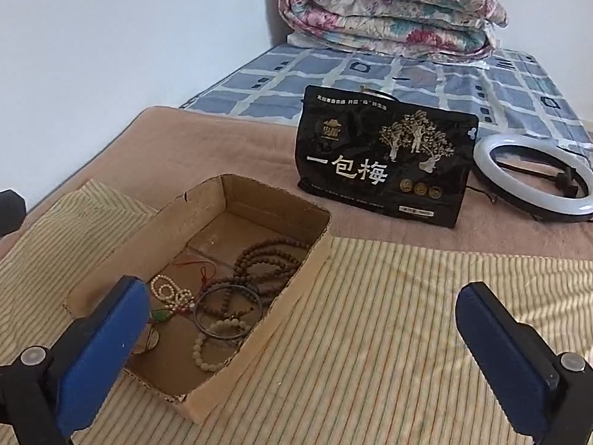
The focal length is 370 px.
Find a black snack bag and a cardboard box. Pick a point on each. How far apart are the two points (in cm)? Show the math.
Black snack bag: pixel (381, 153), depth ≈ 47.6 cm
Cardboard box: pixel (230, 214), depth ≈ 48.2 cm
Gap in the image plane ≈ 21.2 cm
Depth gap = 48.2 - 47.6 = 0.6 cm
Distance = √(gap in the image plane² + depth gap²) = √(21.2² + 0.6²) = 21.2 cm
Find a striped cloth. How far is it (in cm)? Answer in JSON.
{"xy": [364, 423], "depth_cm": 25.9}
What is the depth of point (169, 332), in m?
0.331
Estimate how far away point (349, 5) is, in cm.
110.3
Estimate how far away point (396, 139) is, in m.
0.461
